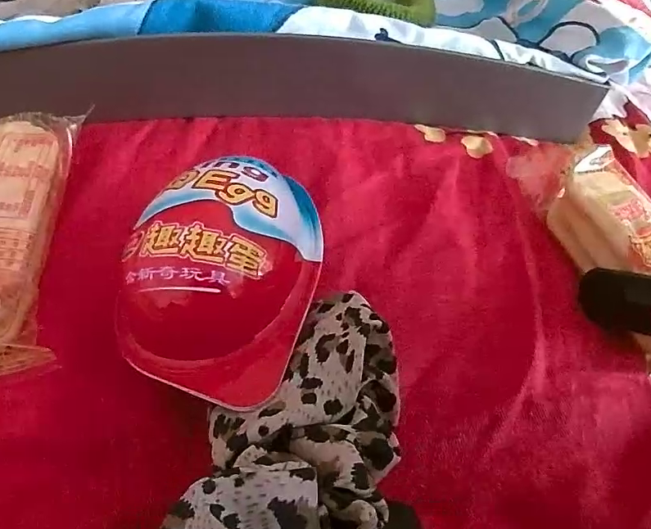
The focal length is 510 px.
**Can you tell how far the spot at (509, 94) is from the camera?
1: 30.3 centimeters 2: 19.8 centimeters 3: 71.2 centimeters 4: 46.4 centimeters**
2

**Can you tell how far the spot at (494, 129) is from the camera?
1: 21.3 centimeters 2: 11.8 centimeters 3: 6.5 centimeters 4: 38.5 centimeters**
1

**Could you estimate how far the spot at (521, 287) is from the camera?
1: 2.8 centimeters 2: 4.9 centimeters 3: 15.6 centimeters 4: 8.8 centimeters**
3

**Estimate how far from the lens the spot at (69, 513) is.
1: 9.7 centimeters 2: 16.8 centimeters**
1

**How far off is the spot at (49, 230) from whoever took this picture?
1: 5.9 centimeters 2: 13.6 centimeters 3: 20.7 centimeters 4: 8.9 centimeters**
2

**Looking at this photo, what's the depth of the spot at (508, 500)?
1: 11.5 centimeters 2: 50.4 centimeters 3: 5.5 centimeters 4: 24.1 centimeters**
1

